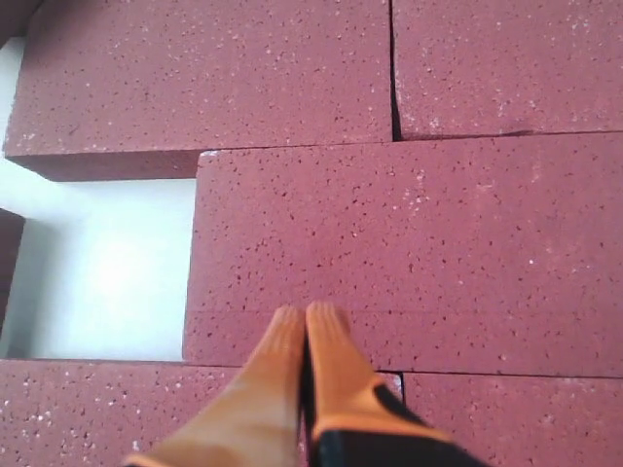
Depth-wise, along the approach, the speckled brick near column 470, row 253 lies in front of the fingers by 0.116 m.
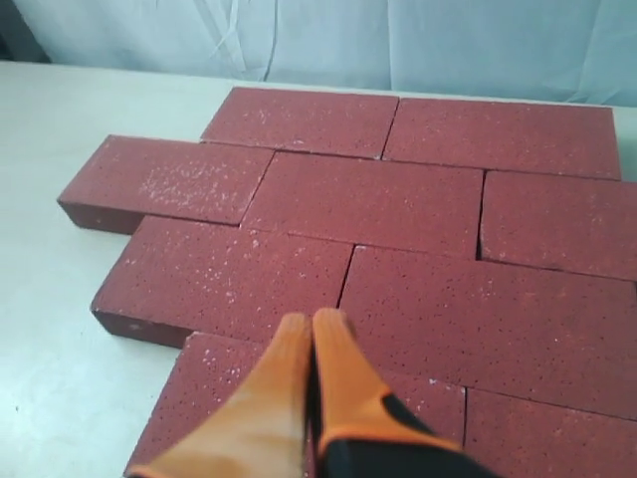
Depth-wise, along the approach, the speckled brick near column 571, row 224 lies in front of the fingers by 0.321 m.
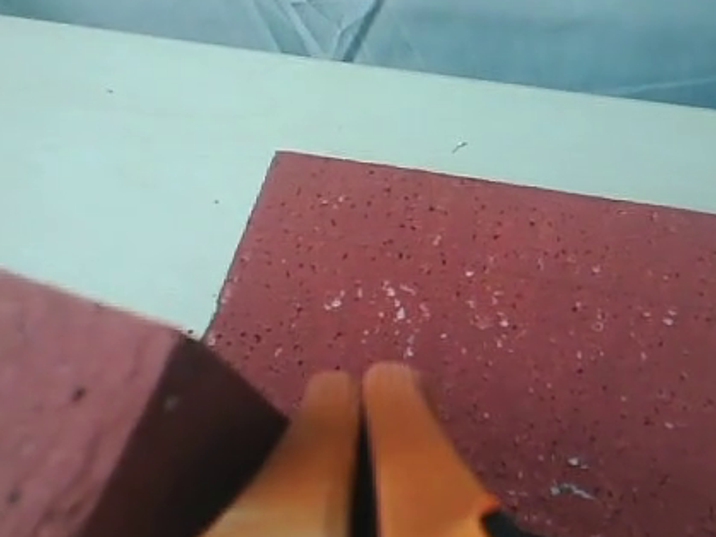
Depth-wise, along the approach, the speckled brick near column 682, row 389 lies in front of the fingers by 0.121 m.
